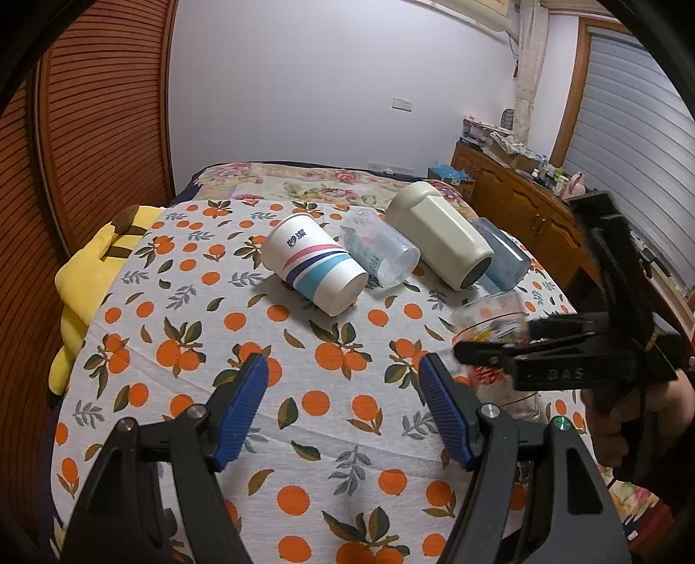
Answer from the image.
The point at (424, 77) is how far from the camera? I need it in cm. 158 cm
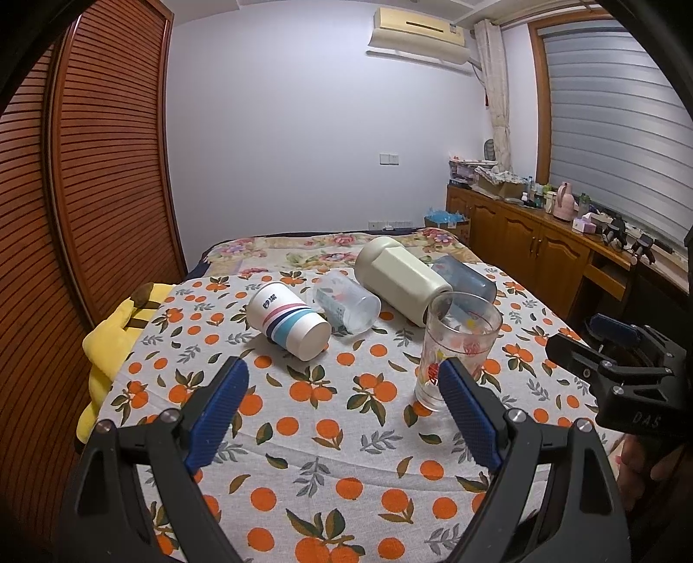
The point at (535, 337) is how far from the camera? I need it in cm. 32 cm
